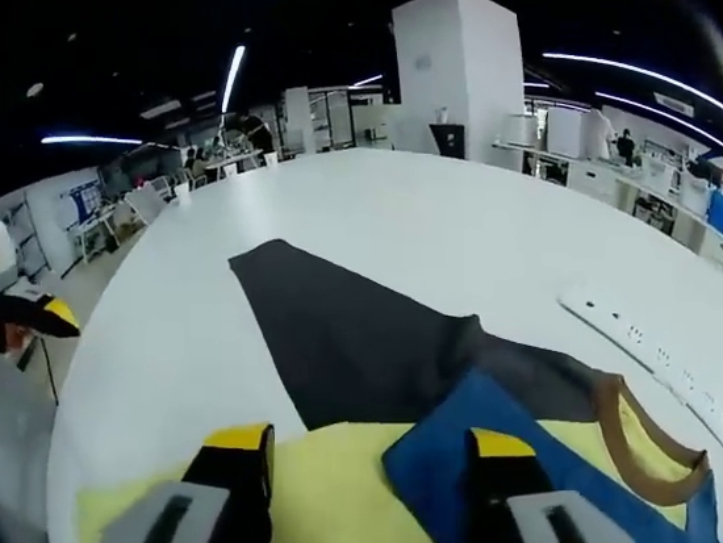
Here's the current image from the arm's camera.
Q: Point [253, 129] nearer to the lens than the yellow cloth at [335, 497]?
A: no
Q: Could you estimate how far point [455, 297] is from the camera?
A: 0.254 m
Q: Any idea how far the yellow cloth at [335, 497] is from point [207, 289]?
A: 0.295 m
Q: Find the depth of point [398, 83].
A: 2.708 m
